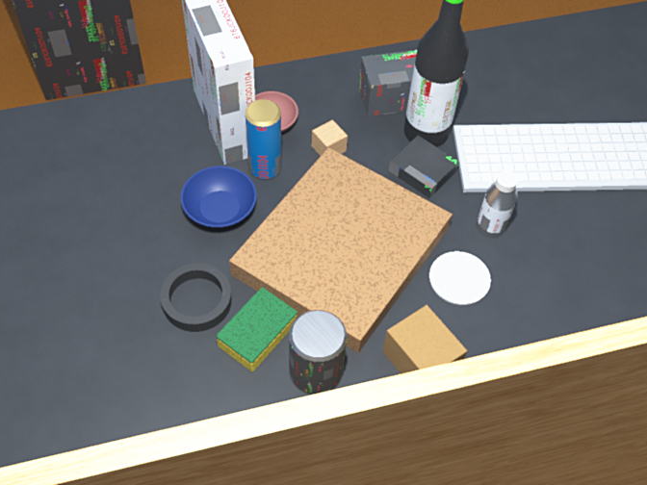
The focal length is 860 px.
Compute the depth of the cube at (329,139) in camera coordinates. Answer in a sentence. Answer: Relative to the camera, the cube at (329,139) sits at a depth of 1.36 meters.
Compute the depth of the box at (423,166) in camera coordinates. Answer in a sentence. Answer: Relative to the camera, the box at (423,166) sits at a depth of 1.35 meters.
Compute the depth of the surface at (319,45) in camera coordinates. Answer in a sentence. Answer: Relative to the camera, the surface at (319,45) sits at a depth of 2.85 meters.
